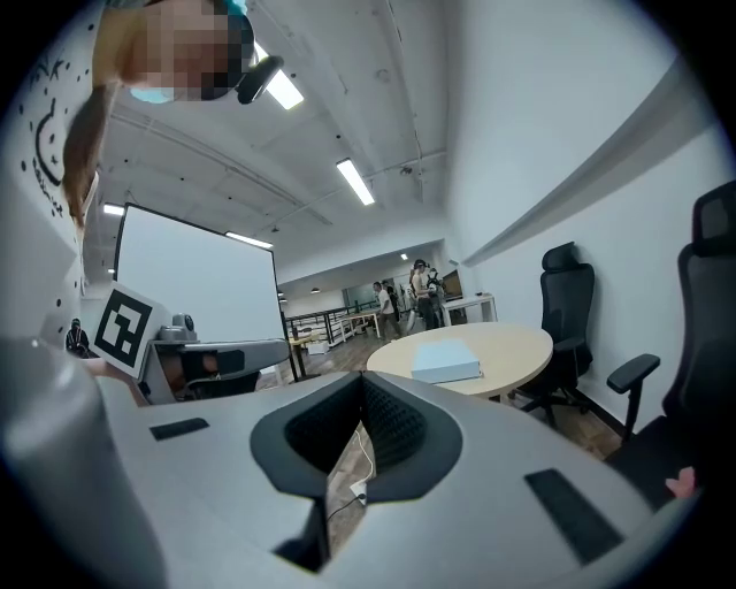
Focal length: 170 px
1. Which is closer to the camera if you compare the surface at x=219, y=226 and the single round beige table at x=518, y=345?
single round beige table at x=518, y=345
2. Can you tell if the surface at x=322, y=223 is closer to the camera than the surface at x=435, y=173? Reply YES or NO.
NO.
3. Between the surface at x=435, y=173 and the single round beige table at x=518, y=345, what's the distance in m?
3.19
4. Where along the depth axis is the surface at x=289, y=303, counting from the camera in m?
5.86
